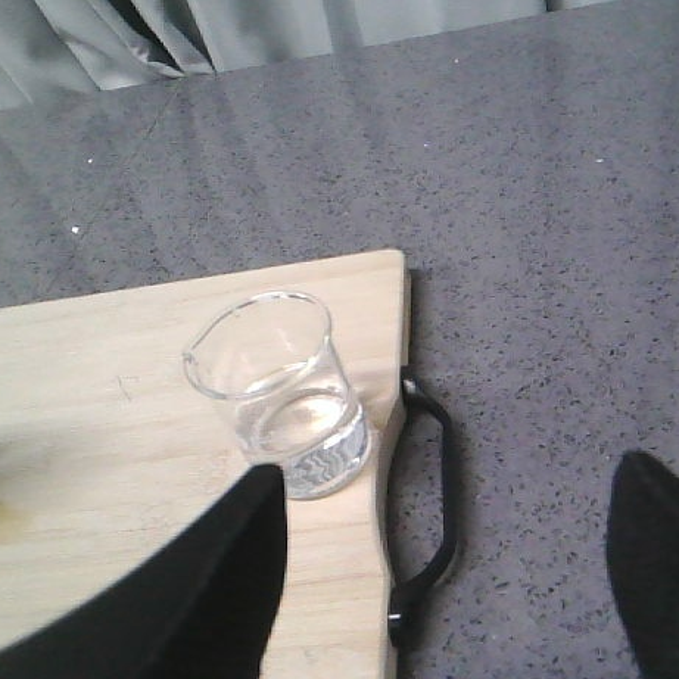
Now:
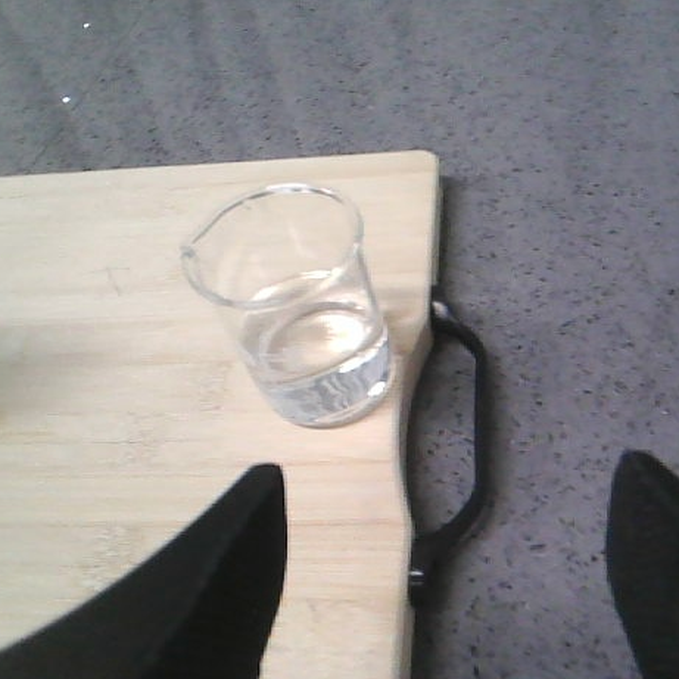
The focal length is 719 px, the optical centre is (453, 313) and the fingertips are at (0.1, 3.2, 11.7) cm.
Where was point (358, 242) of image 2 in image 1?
[328, 334]
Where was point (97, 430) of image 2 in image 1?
[115, 521]
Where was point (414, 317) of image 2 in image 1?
[387, 395]
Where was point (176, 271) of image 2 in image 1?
[178, 375]
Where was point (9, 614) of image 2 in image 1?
out of view
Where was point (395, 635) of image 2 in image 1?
[379, 669]
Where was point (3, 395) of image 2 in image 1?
[31, 499]
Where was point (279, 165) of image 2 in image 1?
[266, 273]
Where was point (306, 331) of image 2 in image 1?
[292, 416]
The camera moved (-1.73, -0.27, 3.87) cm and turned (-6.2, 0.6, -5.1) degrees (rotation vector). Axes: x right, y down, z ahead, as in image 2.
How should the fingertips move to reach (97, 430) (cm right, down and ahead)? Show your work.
In image 1: (115, 521)
Lens distortion: small, but there's too little parallax to triangulate reliably
Depth ≈ 23.3 cm
Right of the camera = (x − centre x) × depth ÷ focal length = (97 − 453) × 23.3 ÷ 719 = -11.5 cm
Down from the camera = (y − centre y) × depth ÷ focal length = (430 − 313) × 23.3 ÷ 719 = 3.8 cm
From the fingertips = (right, down, depth) − fingertips = (-11.5, 3.8, 23.3) − (0.1, 3.2, 11.7) = (-11.6, 0.6, 11.6) cm
Between the fingers? no
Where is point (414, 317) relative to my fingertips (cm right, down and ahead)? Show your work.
In image 1: (387, 395)
Lens distortion: small
Without the rotation = (387, 395) rotated by (6.2, -0.6, 5.1) degrees = (376, 311)
Shift in x = 376 − 414 = -38 px
Pixels from centre = 376 − 453 = -77 px
Depth = (focal length × move right − pixels from centre × move ahead) ÷ shift = (719 × (-1.73) − (-77) × 3.87) ÷ (-38) = (-1243.87 − (-297.99)) ÷ (-38) = -945.88 ÷ (-38) = 24.9 cm
Right of the camera = (x − centre x) × depth ÷ focal length = (414 − 453) × 24.9 ÷ 719 = -1.4 cm
Down from the camera = (y − centre y) × depth ÷ focal length = (317 − 313) × 24.9 ÷ 719 = 0.1 cm
From the fingertips = (right, down, depth) − fingertips = (-1.4, 0.1, 24.9) − (0.1, 3.2, 11.7) = (-1.5, -3.1, 13.2) cm
Between the fingers? no
